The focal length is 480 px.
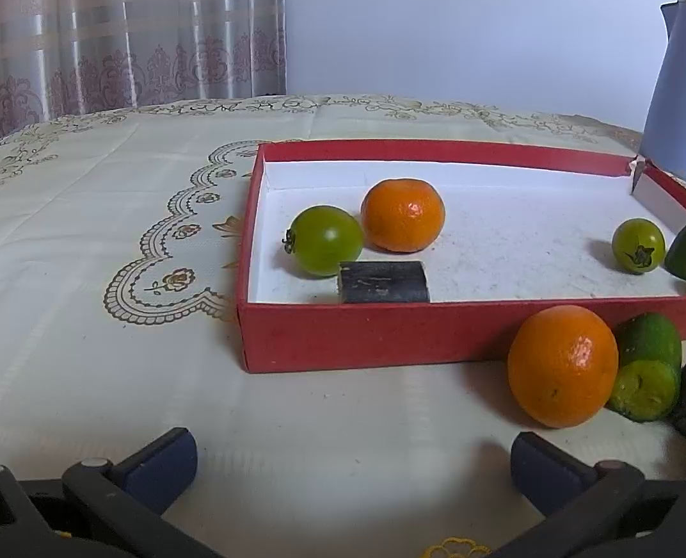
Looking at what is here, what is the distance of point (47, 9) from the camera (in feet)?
2.08

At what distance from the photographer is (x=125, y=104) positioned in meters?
0.87

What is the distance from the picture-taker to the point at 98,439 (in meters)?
0.15

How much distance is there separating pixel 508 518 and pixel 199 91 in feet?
3.90

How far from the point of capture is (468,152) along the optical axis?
33.1 cm

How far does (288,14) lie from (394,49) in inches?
12.70

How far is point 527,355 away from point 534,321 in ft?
0.04

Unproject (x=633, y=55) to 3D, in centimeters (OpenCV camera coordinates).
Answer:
(66.9, -54.0, 87.6)

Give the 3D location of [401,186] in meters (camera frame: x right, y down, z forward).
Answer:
(0.031, -0.049, 0.248)

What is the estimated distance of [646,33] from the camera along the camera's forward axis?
830mm

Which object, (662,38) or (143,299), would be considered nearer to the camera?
(143,299)

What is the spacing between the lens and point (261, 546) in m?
0.12

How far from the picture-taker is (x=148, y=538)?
0.210 ft

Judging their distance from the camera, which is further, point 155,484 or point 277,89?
point 277,89

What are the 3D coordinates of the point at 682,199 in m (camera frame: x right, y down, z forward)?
(0.259, -0.067, 0.296)

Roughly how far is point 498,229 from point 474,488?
0.610 ft

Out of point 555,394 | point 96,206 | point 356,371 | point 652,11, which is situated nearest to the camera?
point 555,394

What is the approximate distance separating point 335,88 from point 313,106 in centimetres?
74.8

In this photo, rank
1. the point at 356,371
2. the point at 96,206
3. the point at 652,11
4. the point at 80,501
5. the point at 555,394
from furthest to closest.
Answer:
the point at 652,11, the point at 96,206, the point at 356,371, the point at 555,394, the point at 80,501

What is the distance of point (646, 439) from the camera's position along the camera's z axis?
0.493ft

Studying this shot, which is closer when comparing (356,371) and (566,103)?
(356,371)

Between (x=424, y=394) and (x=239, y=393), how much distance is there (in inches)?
2.73

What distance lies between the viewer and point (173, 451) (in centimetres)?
12.0
